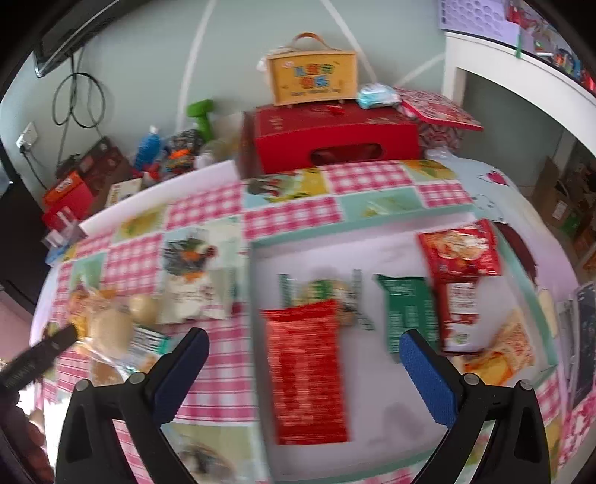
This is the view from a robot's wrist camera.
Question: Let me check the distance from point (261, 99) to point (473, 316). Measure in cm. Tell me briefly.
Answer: Approximately 64.6 centimetres.

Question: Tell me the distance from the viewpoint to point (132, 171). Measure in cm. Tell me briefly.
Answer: Depth: 46.9 centimetres.

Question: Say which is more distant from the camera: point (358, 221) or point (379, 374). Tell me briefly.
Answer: point (358, 221)

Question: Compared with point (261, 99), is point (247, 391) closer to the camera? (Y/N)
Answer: Y

